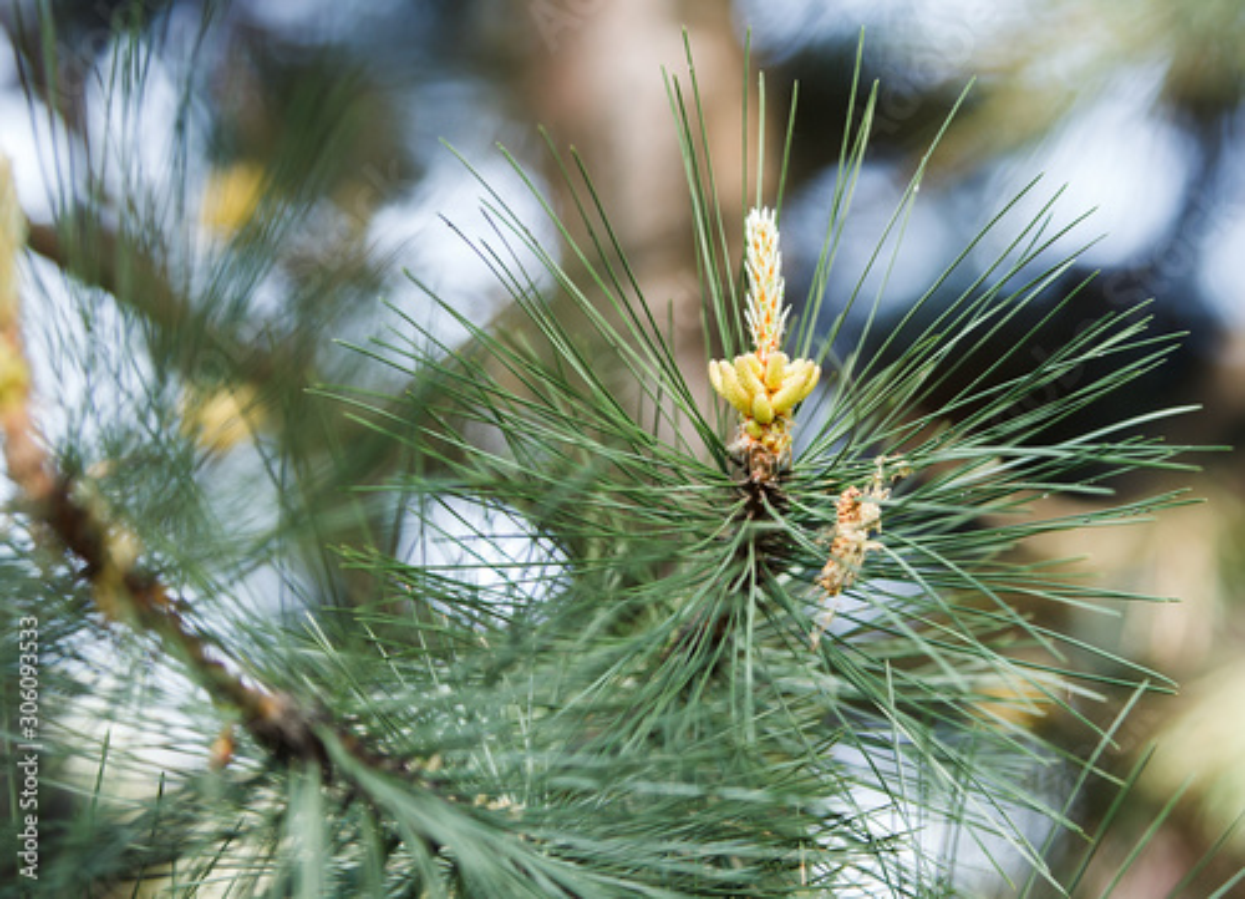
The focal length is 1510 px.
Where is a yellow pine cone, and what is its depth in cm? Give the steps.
Pixel: (763, 384)
Endpoints: (713, 387), (815, 384)
Apparent size = sqrt((815 - 713)^2 + (387 - 384)^2) = 102 px
Real size: about 2.8 cm
Distance from the camera = focal length * real size / apparent size = 1510 * 2.8 / 102 = 41.5 cm
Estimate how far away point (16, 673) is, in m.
0.367
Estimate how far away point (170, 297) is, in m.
0.397
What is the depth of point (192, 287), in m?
0.398
